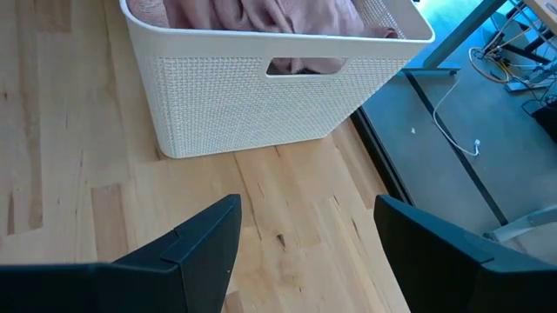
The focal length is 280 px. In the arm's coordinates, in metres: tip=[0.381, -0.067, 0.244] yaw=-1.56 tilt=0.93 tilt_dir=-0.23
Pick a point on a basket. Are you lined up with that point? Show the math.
Basket: pixel (260, 78)
Where the gripper would land if lowered vertically: (222, 281)
Error right in the image ≈ -0.004 m
Error up in the image ≈ 0.156 m
Image right, in the arm's axes = (cos(yaw), sin(yaw)) = (cos(-1.56), sin(-1.56)) = (0.011, -1.000)
Image up, in the arm's axes = (-sin(yaw), cos(yaw)) = (1.000, 0.011)
Move = error right × image right + error up × image up = -0.004 × (0.011, -1.000) + 0.156 × (1.000, 0.011) = (0.156, 0.006) m
Goal = tip + move = (0.381, -0.067) + (0.156, 0.006) = (0.537, -0.061) m
Length of the move = √(0.156² + 0.006²) = 0.156 m
Lined up (within 0.02 m)? 0.156 ≥ 0.02, so no
